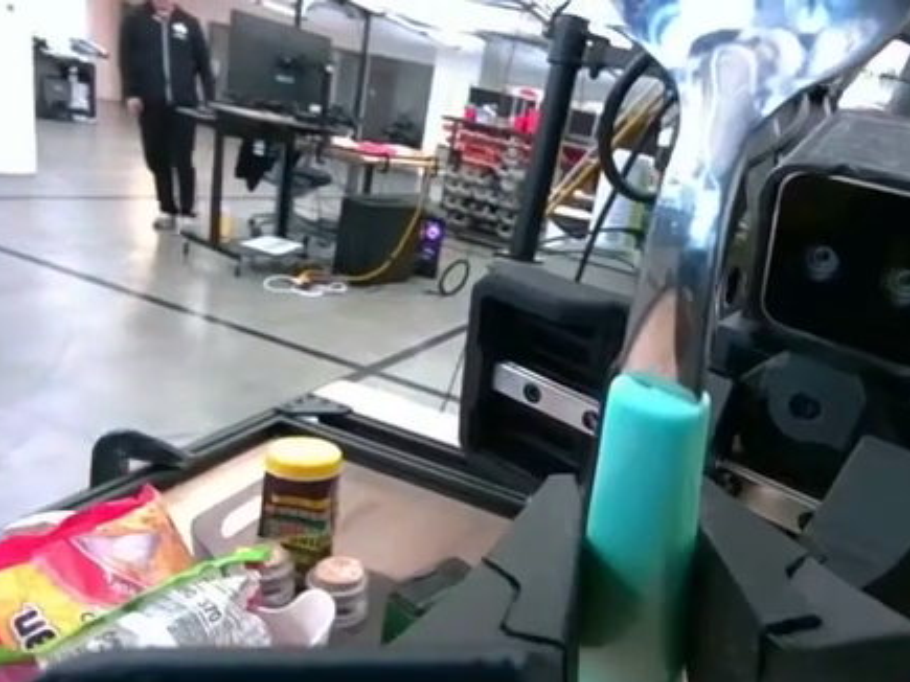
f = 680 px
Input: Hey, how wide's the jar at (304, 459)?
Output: 47 millimetres
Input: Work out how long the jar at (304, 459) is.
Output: 84 millimetres
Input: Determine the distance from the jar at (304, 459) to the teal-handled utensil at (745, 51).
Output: 424 millimetres
